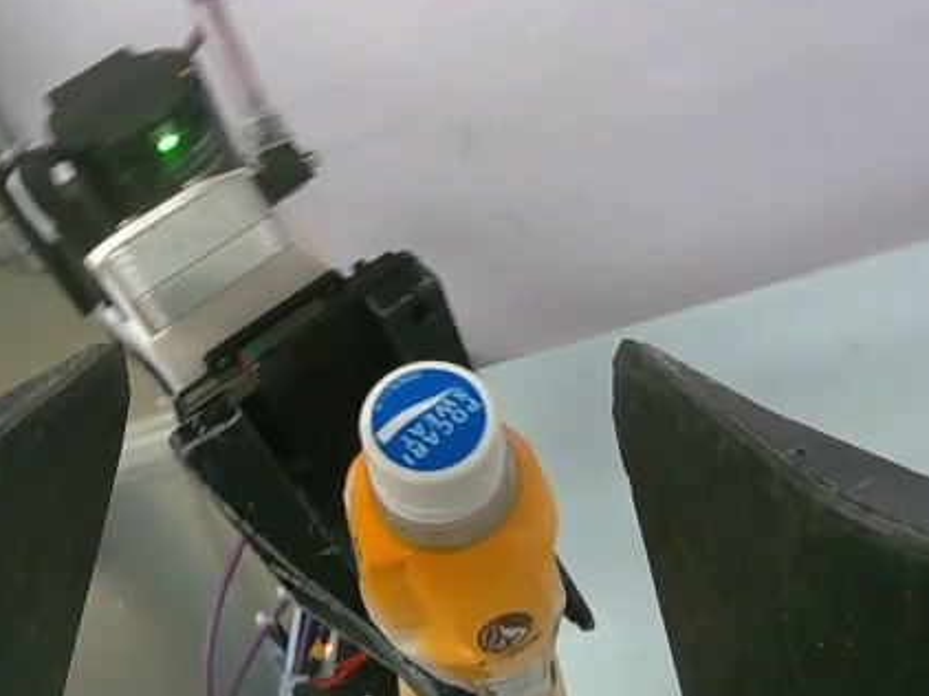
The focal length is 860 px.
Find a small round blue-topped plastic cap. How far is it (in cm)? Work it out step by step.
Pixel: (432, 432)
Opposite edges: (418, 365), (449, 522)
Span in pixels = sqrt((449 - 418)^2 + (522 - 365)^2) = 160 px
Actual span ≈ 3.6 cm
Depth = focal length * actual span / span in pixels = 860 * 3.6 / 160 = 19.4 cm
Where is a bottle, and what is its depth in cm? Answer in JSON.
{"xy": [450, 507], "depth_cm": 18.7}
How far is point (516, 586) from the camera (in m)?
0.203
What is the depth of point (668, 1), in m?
0.710
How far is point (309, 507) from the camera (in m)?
0.287
